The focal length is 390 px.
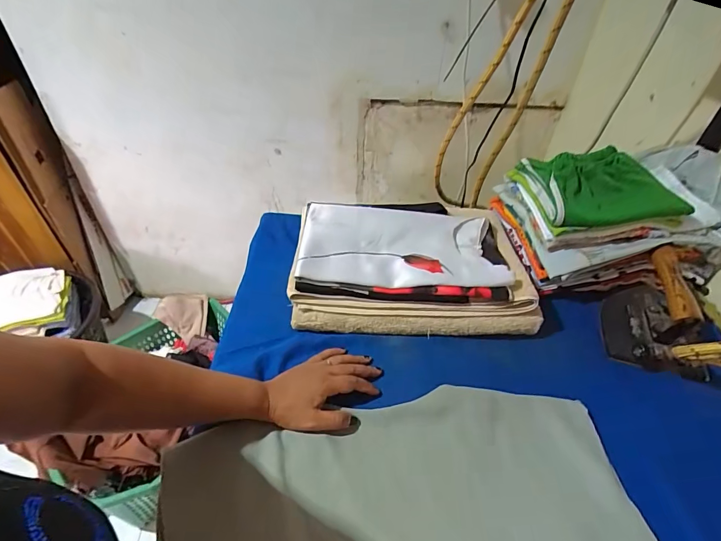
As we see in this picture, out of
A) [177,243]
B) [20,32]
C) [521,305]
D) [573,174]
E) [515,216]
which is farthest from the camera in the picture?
[177,243]

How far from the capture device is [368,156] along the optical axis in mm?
1371

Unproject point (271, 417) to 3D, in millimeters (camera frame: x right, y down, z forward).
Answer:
(-106, 175, 460)

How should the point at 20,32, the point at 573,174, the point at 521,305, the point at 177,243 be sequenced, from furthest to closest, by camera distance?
the point at 177,243 > the point at 20,32 > the point at 573,174 > the point at 521,305

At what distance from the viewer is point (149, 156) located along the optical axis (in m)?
1.48

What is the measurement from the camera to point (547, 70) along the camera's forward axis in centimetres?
112.0

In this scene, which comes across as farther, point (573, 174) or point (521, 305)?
point (573, 174)

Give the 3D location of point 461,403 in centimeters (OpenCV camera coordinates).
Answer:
(12.9, 17.0, 49.4)

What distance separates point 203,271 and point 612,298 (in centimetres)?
153.7

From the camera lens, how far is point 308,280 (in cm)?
56.8

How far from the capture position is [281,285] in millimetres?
642

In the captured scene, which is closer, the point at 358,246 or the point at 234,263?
the point at 358,246

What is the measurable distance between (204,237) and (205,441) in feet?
4.43

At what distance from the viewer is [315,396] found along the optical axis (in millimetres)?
472

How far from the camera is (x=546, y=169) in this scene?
679mm

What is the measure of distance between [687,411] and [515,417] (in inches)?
10.73

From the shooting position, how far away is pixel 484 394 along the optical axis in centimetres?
50.7

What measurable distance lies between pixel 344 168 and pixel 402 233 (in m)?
0.81

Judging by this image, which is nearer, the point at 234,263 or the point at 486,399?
the point at 486,399

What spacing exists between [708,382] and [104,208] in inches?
74.07

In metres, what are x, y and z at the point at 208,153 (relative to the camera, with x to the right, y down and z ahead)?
(-0.566, -0.437, 1.438)

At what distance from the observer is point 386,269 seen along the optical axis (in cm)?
60.2

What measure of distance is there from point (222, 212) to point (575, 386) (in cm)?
142.1
